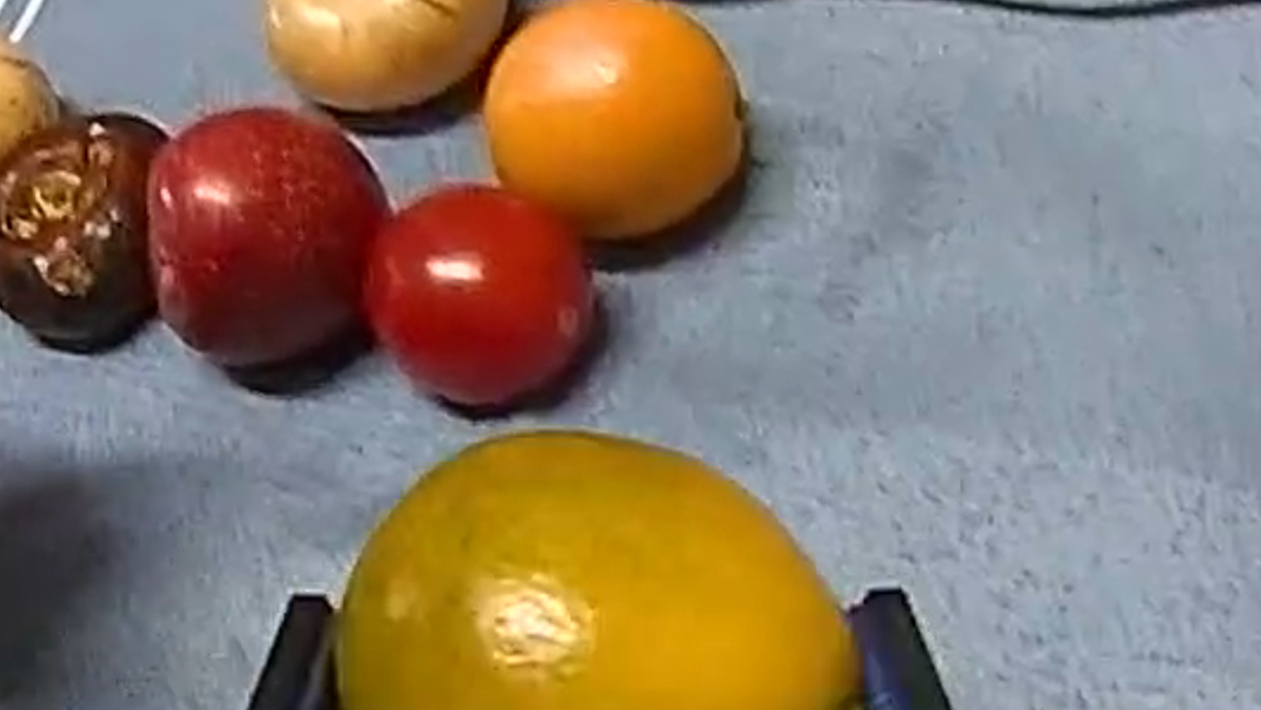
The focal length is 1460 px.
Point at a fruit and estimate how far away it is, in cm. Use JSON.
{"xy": [595, 668], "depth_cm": 10.1}
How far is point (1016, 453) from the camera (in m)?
0.186
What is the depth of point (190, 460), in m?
0.216
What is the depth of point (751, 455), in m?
0.196
